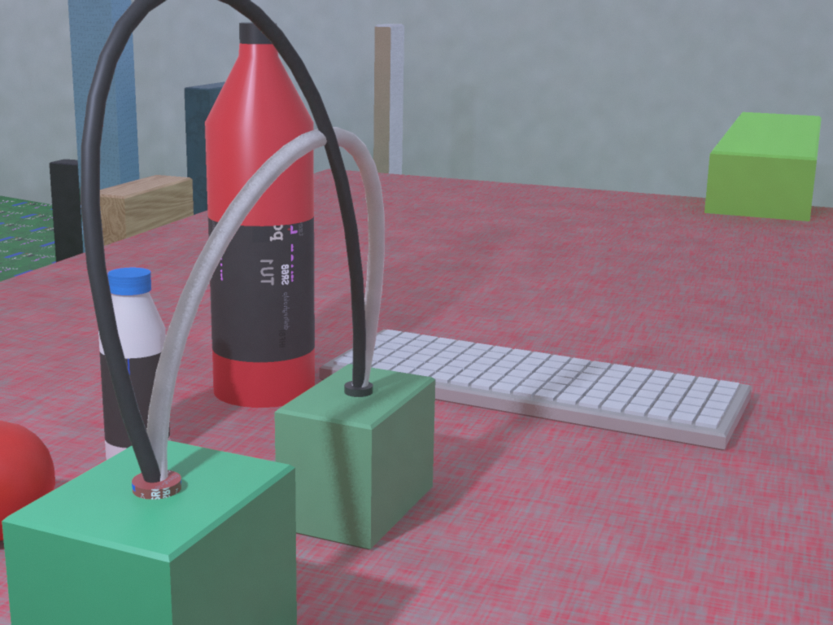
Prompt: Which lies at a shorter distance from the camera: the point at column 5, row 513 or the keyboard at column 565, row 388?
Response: The point at column 5, row 513 is closer to the camera.

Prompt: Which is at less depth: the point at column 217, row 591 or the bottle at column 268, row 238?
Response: The point at column 217, row 591, I think.

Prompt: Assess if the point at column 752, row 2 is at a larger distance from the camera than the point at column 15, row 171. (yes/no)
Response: no

